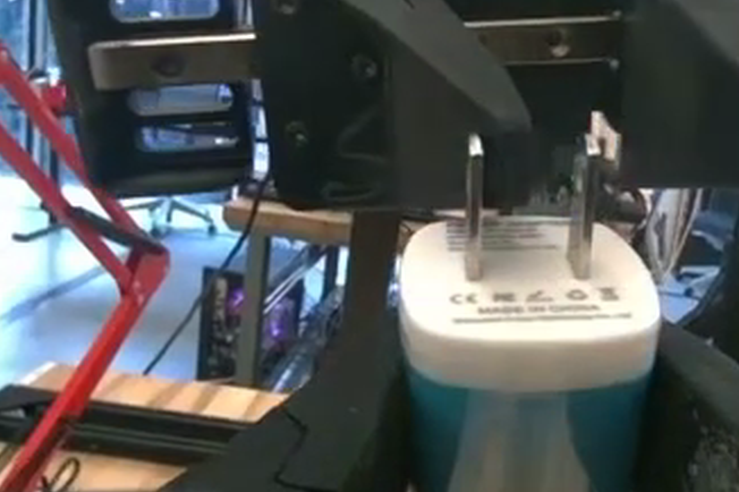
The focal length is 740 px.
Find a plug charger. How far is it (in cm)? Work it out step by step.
Location: (527, 352)
Endpoints: (410, 391), (646, 385)
Size in the image = √((646 - 410)² + (391 - 385)²) = 236 px
True size ≈ 2.8 cm
Distance = focal length · true size / size in the image = 740 · 2.8 / 236 = 8.8 cm
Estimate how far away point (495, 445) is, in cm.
8.6
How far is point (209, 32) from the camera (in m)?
0.161
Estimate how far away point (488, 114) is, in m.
0.100
